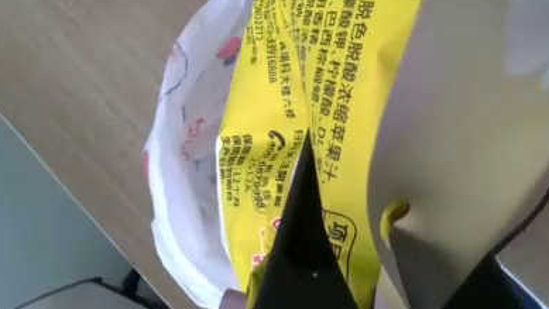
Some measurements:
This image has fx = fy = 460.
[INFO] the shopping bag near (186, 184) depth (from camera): 32 cm
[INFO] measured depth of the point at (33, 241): 118 cm
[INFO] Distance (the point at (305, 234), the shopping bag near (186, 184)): 25 cm
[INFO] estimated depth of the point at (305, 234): 8 cm
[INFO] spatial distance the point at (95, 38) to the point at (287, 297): 46 cm
